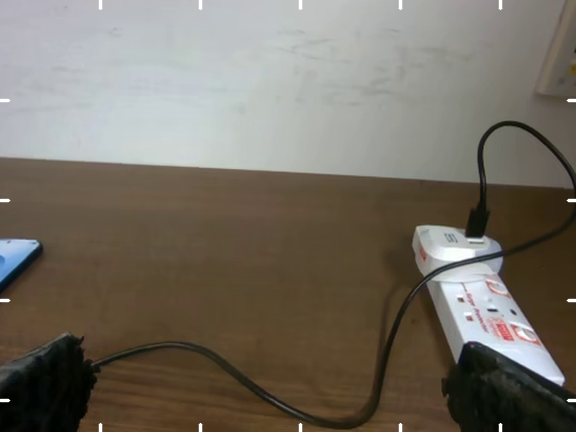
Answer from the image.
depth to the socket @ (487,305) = 333 millimeters
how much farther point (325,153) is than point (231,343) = 302 millimeters
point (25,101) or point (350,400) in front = Point (350,400)
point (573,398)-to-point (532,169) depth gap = 553 millimeters
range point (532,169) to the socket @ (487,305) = 386 millimeters
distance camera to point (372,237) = 473 millimeters
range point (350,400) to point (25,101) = 630 millimeters
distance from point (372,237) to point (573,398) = 410 millimeters
